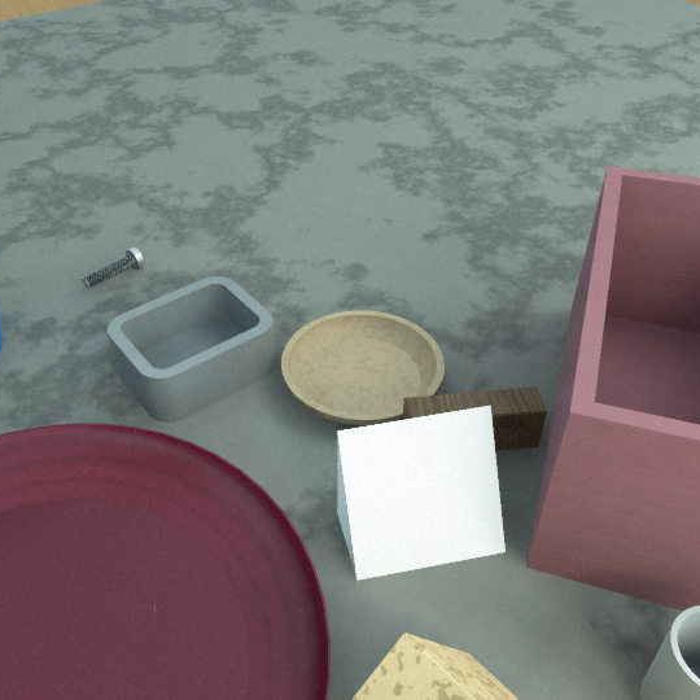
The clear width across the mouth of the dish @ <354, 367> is 3.2 inches.
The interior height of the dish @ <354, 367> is 0.4 inches.
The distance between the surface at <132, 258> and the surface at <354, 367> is 6.9 inches.
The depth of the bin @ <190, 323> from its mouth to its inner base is 1.0 inches.
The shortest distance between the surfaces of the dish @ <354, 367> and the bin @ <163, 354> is 0.2 inches.
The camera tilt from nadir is 49 deg.
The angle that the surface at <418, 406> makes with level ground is 0 deg.
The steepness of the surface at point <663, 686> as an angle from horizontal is 90 deg.
